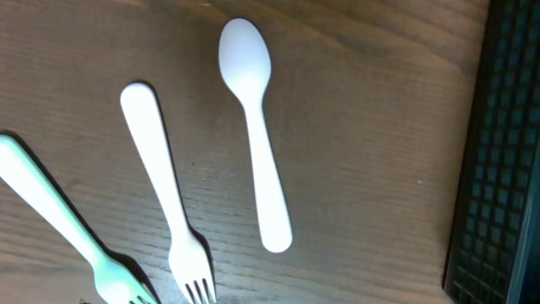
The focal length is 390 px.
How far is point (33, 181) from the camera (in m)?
0.251
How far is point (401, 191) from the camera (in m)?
0.285
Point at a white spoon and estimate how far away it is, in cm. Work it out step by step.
Pixel: (244, 52)
Edges: (239, 18), (268, 250)
Size in pixels = sqrt((268 - 239)^2 + (250 - 18)^2) = 234 px
True size: about 16.0 cm
Depth = focal length * true size / size in pixels = 390 * 16.0 / 234 = 26.7 cm
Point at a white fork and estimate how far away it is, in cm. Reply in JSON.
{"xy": [188, 256], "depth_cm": 26.9}
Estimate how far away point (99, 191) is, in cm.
26.0
